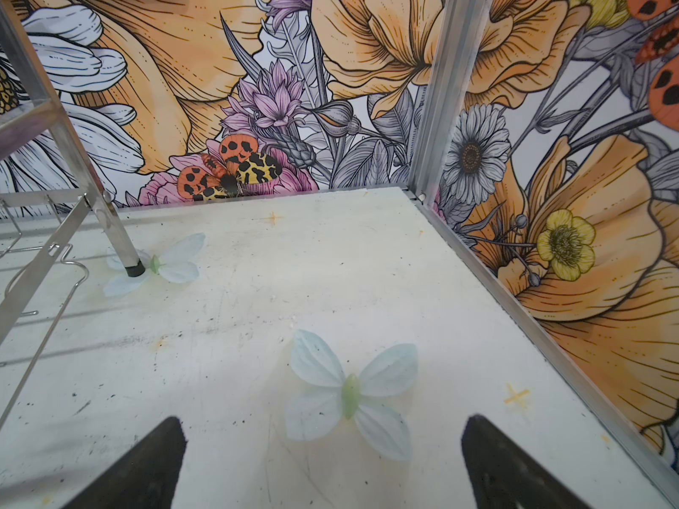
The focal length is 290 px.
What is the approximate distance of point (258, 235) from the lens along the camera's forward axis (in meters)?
0.345

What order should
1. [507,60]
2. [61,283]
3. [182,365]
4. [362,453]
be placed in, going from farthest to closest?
[507,60] → [61,283] → [182,365] → [362,453]

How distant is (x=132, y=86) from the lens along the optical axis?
333 mm

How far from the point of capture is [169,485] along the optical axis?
77mm

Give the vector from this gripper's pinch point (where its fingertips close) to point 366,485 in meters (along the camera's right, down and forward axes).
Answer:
(0.023, 0.075, 0.075)

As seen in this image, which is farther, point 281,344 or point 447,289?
point 447,289

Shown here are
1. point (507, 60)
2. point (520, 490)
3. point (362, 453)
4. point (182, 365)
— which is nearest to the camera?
point (520, 490)

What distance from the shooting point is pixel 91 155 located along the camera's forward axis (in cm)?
35.9

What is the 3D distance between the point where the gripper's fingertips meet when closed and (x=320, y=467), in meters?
0.106

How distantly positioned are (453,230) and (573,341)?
0.212m

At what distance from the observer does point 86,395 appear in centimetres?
19.1

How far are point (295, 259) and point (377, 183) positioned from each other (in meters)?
0.251

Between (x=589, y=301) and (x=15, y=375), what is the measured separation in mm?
489

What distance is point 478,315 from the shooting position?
10.74 inches

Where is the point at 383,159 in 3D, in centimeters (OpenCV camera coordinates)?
(7.1, -14.4, 48.1)

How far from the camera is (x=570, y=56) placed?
281 millimetres

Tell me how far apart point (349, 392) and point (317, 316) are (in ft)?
0.237

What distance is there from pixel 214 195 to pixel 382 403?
0.374 meters

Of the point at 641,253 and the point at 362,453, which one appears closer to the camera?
the point at 362,453

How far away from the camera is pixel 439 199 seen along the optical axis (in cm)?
49.0

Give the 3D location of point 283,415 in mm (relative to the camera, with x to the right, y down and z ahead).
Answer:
(-40, 106, 192)

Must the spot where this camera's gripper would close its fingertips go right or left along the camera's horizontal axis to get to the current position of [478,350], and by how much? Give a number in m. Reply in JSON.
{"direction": "right", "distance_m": 0.122}

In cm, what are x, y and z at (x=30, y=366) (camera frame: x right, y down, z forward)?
(-23.8, 8.0, 20.1)

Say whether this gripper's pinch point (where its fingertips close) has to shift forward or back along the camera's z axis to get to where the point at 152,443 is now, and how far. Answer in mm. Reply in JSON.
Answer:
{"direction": "back", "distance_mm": 19}

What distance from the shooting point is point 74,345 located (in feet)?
0.717

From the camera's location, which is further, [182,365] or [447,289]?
[447,289]

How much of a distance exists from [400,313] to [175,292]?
0.217 meters
